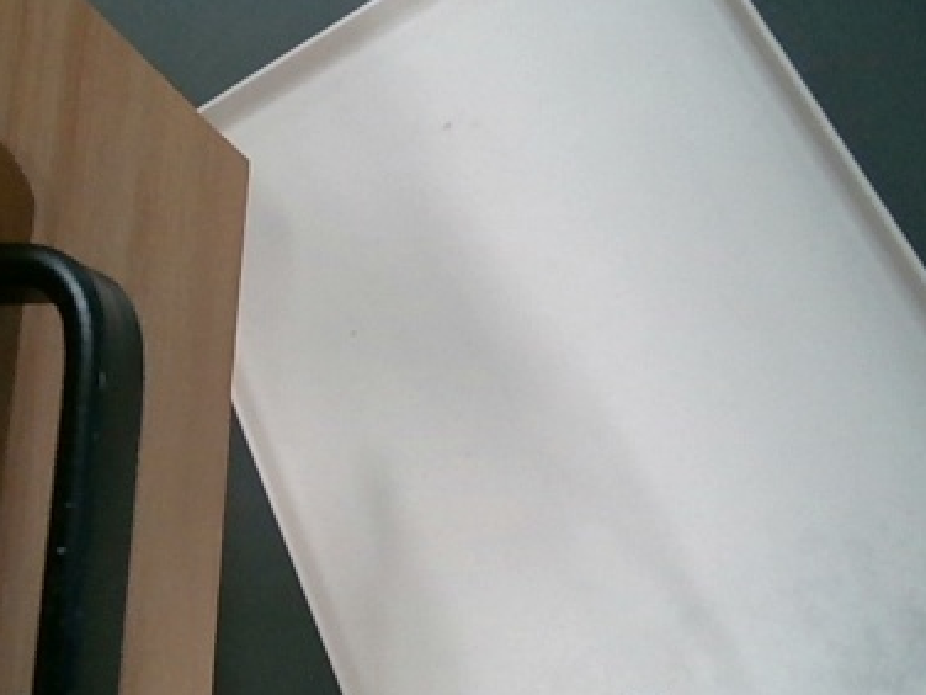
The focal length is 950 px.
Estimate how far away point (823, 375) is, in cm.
36.1
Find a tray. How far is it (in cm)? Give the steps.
Pixel: (616, 407)
Edges: (318, 620), (911, 254)
Size in pixels = sqrt((911 - 318)**2 + (620 - 254)**2) = 697 px
Real size ~ 27.5 cm
Distance = focal length * real size / size in pixels = 950 * 27.5 / 697 = 37.5 cm
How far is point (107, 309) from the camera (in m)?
0.150
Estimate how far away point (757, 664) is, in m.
0.350
